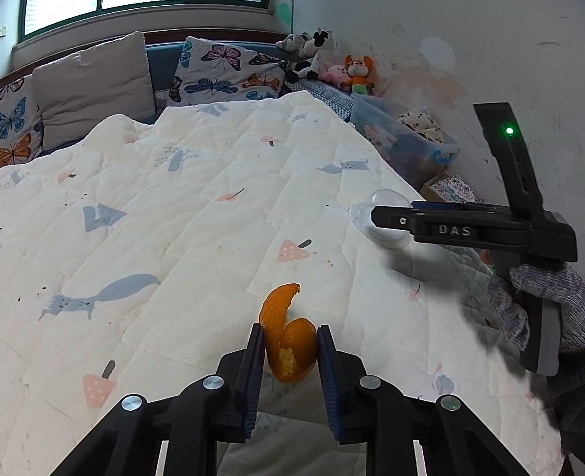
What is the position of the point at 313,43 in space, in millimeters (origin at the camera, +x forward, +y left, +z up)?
(1244, -123, 1117)

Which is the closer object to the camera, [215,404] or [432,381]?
[215,404]

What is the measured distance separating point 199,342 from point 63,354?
3.95 inches

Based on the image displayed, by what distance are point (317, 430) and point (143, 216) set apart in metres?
0.219

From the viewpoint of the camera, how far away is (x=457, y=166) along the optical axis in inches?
38.48

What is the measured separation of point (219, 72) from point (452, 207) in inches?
53.03

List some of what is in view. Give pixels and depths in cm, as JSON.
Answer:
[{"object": "quilt", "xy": [157, 238], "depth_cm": 20.2}]

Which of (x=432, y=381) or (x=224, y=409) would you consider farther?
(x=432, y=381)

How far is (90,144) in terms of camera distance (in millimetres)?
282

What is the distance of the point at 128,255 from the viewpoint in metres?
0.184

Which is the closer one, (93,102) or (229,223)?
(229,223)

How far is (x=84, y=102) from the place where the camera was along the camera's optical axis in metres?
0.841

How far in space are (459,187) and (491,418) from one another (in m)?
1.004

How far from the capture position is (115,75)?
0.873m

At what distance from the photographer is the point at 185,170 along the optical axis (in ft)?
0.903

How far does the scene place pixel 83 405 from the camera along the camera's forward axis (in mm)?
101

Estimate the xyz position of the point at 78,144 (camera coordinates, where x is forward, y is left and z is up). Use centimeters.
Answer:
(28.2, 30.6, 14.5)

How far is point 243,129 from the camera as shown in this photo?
0.360 m
